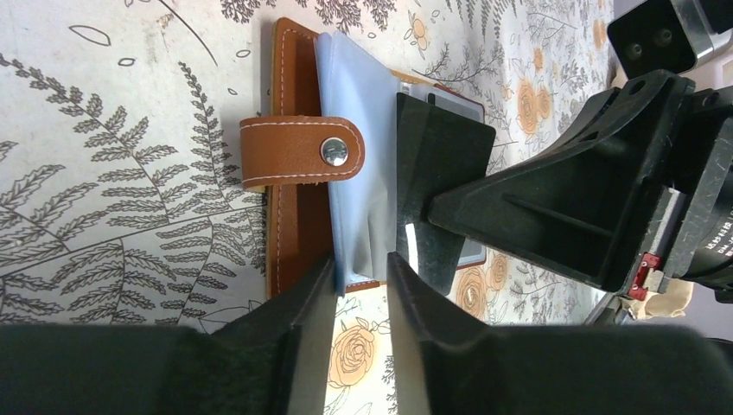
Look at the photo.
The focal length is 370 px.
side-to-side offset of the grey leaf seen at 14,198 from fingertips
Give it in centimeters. Left by 8.1cm
